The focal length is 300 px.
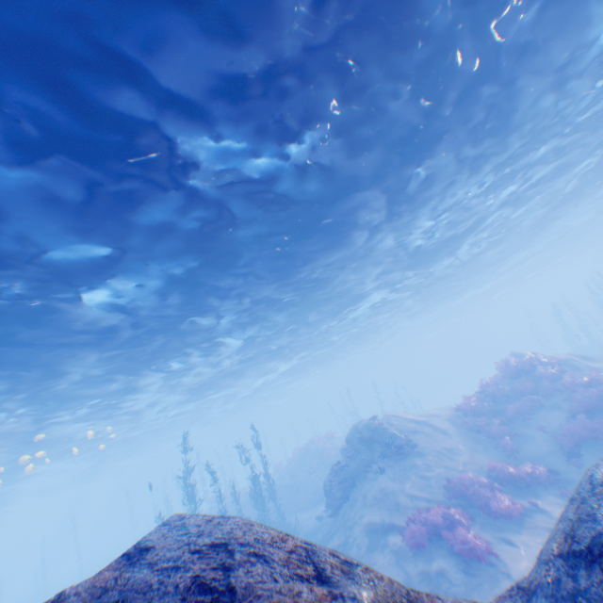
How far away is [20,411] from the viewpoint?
1708cm

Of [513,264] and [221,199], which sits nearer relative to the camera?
[221,199]

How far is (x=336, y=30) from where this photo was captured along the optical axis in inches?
254

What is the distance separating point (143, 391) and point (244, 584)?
2306 cm

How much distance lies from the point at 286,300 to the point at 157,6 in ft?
46.6

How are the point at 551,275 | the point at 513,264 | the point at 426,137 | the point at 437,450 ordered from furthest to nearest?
the point at 551,275 > the point at 513,264 > the point at 437,450 > the point at 426,137

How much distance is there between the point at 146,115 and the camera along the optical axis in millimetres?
6438

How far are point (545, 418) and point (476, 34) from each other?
54.3ft

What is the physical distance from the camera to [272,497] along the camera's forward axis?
2080 cm

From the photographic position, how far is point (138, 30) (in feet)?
17.1

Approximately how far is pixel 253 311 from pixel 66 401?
12949 millimetres

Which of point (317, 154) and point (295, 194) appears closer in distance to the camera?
point (317, 154)

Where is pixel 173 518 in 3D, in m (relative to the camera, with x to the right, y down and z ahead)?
(-1.85, 3.14, 4.36)

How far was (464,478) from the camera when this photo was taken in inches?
505

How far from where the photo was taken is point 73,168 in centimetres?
679

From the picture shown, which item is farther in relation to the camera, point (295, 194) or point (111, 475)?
point (111, 475)

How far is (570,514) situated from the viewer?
13.8 ft

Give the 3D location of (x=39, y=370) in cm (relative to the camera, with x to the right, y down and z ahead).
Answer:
(-1217, 321, 1398)

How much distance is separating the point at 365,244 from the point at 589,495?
13032mm

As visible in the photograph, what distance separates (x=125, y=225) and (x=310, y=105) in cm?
611

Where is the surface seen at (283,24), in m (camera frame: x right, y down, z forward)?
(-0.36, -5.50, 5.98)

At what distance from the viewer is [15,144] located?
5965 mm

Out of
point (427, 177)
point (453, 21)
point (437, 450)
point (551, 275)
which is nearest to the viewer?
point (453, 21)
